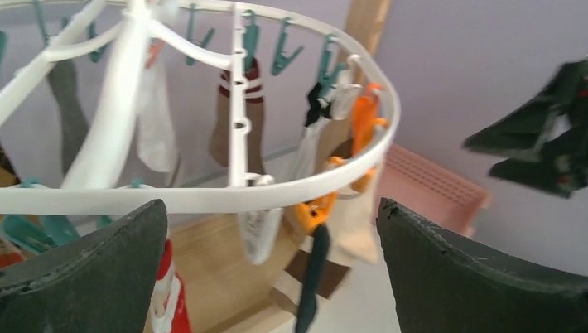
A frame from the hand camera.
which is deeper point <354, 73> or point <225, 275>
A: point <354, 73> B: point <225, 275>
B
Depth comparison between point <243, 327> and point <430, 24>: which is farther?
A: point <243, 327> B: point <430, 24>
B
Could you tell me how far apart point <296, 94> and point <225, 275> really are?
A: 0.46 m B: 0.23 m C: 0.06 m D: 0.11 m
A
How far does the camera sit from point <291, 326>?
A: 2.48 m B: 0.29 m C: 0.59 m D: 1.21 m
C
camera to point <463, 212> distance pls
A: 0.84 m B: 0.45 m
A
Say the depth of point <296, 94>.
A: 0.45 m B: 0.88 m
B
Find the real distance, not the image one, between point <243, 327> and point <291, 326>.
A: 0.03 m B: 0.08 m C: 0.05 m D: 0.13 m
B
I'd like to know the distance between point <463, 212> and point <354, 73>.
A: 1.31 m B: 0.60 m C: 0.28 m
B
